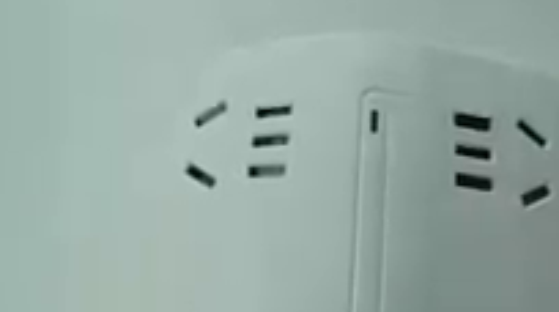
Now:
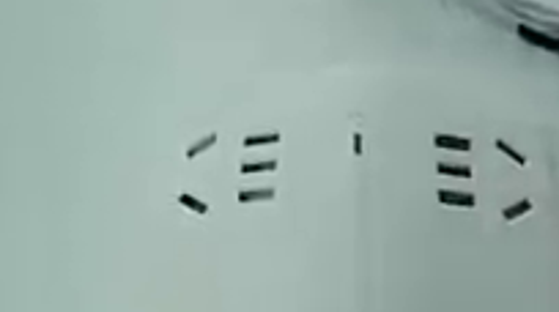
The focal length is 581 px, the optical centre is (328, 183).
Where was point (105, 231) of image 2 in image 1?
out of view
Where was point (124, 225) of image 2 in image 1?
out of view
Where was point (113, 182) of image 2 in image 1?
out of view
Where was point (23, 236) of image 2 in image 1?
out of view
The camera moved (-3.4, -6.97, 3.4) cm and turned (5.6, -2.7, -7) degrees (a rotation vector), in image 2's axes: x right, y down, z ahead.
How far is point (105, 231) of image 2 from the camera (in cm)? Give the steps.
Same point in image 1: out of view, so can't triangulate
Depth ≈ 14.3 cm
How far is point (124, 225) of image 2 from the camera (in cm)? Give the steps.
Same point in image 1: out of view, so can't triangulate
Depth ≈ 14.3 cm
